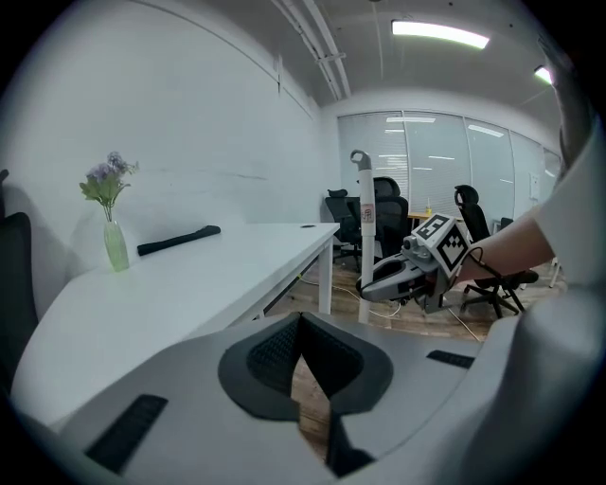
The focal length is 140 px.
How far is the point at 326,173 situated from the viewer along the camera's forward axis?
7.161 ft

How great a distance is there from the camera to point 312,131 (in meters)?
1.673

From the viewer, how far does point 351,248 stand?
2.336 metres

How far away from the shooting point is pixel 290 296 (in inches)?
54.04

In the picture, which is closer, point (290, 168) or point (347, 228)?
point (290, 168)

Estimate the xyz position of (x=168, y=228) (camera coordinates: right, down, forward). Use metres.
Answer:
(-0.553, -0.060, 0.467)

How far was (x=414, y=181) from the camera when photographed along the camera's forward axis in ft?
5.555

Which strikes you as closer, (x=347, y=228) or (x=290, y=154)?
(x=290, y=154)

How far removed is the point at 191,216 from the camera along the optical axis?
0.561 m

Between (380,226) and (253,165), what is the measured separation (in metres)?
1.008

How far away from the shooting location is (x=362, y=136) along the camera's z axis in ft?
6.057

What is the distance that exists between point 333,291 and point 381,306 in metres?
0.491

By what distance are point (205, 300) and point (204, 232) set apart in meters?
0.529

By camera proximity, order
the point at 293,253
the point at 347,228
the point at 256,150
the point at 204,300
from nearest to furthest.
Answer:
the point at 204,300 < the point at 293,253 < the point at 256,150 < the point at 347,228

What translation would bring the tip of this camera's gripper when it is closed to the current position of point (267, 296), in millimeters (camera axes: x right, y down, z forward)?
(-58, 25, 93)

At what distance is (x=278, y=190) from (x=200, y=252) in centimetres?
94.9

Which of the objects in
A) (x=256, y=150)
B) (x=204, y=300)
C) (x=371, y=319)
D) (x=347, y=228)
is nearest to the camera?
(x=204, y=300)

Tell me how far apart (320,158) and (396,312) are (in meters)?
2.158

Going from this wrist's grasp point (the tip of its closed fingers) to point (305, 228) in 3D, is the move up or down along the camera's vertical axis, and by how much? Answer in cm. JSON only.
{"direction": "up", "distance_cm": 11.0}

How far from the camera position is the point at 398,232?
0.884m

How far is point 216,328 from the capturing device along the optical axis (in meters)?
0.113

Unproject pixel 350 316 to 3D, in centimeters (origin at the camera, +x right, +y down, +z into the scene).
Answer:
(41.0, 60.8, 106.7)

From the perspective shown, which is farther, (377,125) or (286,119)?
(377,125)

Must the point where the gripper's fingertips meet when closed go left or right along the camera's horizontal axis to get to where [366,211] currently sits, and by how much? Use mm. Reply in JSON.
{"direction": "right", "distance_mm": 89}

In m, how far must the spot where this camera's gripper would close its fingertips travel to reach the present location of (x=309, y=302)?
1.263

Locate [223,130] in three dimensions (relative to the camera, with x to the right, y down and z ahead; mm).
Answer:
(-433, -637, 622)

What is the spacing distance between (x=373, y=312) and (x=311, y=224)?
37.52 inches
